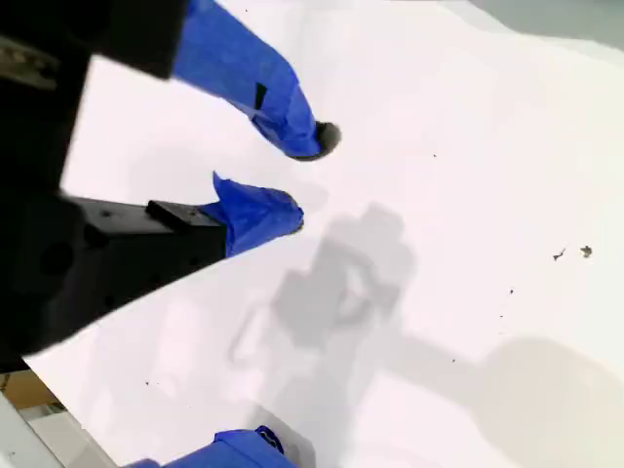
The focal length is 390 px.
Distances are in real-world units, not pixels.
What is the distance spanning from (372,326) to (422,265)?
3.5cm

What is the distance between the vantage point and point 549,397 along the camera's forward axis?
0.450 feet

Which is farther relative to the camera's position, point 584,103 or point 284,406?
point 284,406

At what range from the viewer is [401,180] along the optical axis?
163 mm

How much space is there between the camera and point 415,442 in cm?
15.9

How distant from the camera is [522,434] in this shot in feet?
0.462

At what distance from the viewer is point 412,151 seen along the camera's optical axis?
161 mm

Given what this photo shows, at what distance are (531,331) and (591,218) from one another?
4.5 cm

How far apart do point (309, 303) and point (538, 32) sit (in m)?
0.143

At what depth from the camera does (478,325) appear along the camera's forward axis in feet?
0.488

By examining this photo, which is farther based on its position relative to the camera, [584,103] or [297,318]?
[297,318]

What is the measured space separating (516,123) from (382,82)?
0.189ft

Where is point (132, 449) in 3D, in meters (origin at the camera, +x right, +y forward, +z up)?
(-0.111, 0.231, -0.128)

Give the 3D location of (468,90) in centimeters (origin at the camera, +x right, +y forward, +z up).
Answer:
(6.1, 15.2, 5.9)

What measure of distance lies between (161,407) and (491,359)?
18.1 centimetres

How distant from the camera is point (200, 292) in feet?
0.687

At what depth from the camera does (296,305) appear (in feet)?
0.605

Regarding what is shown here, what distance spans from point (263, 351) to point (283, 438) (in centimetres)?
4.3

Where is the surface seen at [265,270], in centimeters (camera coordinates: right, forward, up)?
(-2.4, 19.1, -1.6)

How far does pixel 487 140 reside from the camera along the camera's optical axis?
148mm

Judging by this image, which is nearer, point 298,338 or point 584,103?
point 584,103
